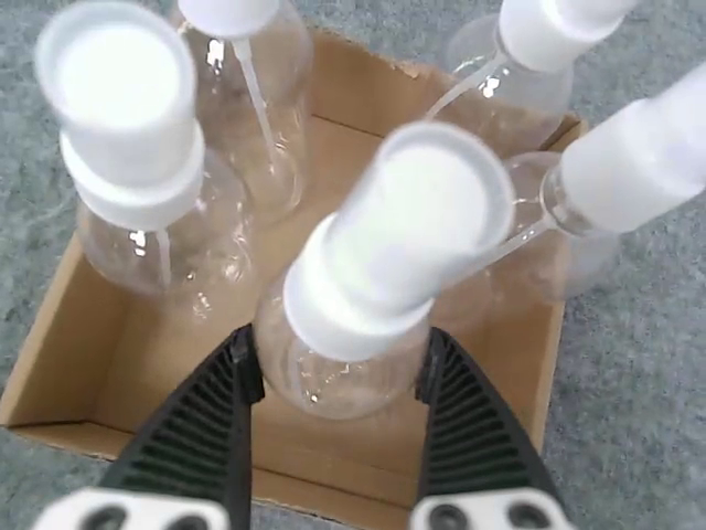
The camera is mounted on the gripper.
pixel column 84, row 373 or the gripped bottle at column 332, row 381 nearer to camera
gripped bottle at column 332, row 381
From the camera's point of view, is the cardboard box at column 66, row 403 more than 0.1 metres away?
Yes
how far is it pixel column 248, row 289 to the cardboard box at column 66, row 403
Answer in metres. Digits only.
0.079
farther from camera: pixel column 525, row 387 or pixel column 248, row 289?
pixel column 248, row 289
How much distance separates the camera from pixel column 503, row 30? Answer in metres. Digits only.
0.137
